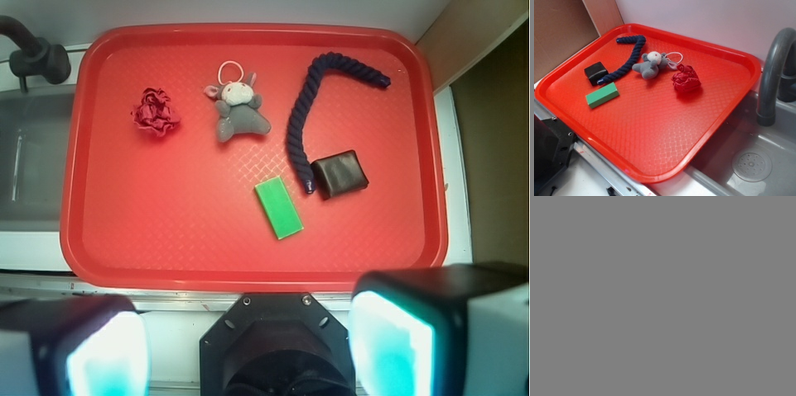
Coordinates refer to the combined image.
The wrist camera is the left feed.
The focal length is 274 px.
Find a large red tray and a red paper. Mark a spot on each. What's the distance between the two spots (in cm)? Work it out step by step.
Large red tray: at (166, 239), depth ≈ 29.4 cm
Red paper: at (155, 112), depth ≈ 27.4 cm
Offset across the image ≈ 13.2 cm
Depth offset = 29.4 - 27.4 = 2.0 cm
Straight-line distance = √(offset across the image² + depth offset²) = √(13.2² + 2.0²) = 13.4 cm
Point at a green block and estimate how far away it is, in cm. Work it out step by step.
Pixel: (279, 208)
Opposite edges: (266, 180), (292, 234)
Apparent size = √((292 - 266)² + (234 - 180)²) = 60 px
Real size ≈ 6.2 cm
Depth = focal length · real size / apparent size = 274 · 6.2 / 60 = 28.3 cm
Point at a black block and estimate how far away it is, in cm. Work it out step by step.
Pixel: (340, 173)
Opposite edges: (317, 180), (361, 168)
Apparent size = √((361 - 317)² + (180 - 168)²) = 46 px
Real size ≈ 4.8 cm
Depth = focal length · real size / apparent size = 274 · 4.8 / 46 = 28.6 cm
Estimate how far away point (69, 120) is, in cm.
32.2
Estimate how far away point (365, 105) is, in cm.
31.3
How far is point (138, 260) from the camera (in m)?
0.291
